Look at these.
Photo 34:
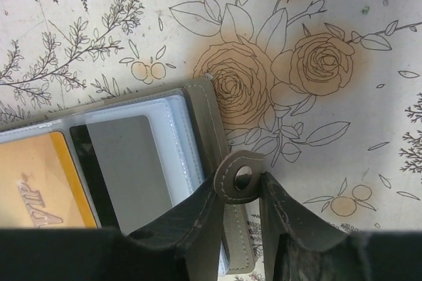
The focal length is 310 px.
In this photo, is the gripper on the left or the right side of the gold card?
Right
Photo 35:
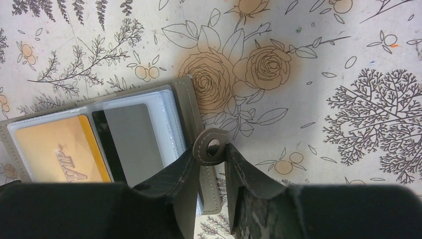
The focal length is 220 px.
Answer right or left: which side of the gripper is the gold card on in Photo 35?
Left
